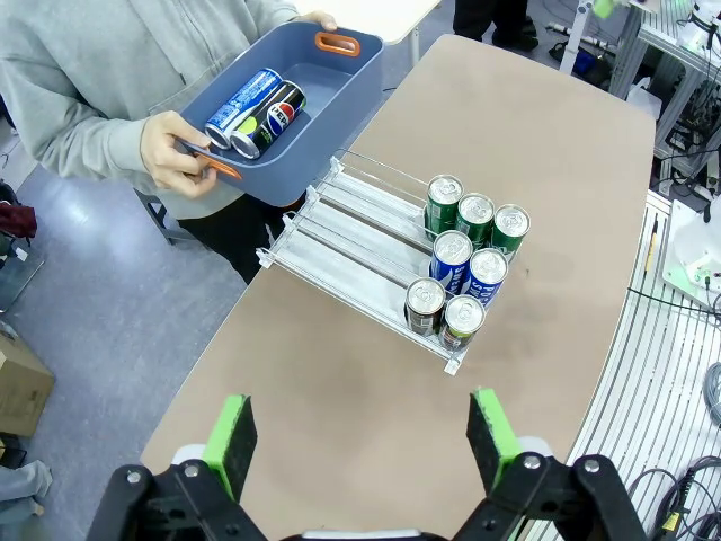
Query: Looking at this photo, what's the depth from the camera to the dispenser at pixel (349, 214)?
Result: 0.721 metres
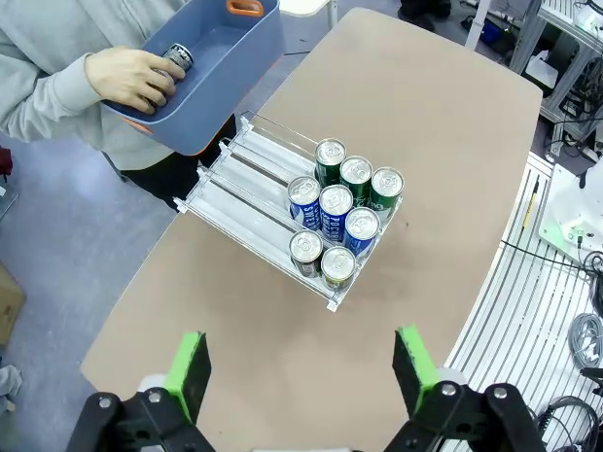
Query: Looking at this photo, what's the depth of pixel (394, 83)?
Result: 0.772 metres
